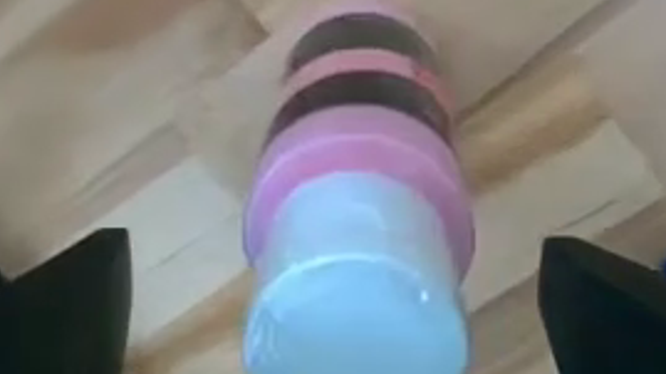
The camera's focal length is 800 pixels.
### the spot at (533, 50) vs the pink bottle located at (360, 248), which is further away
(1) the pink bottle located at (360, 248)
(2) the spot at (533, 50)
2

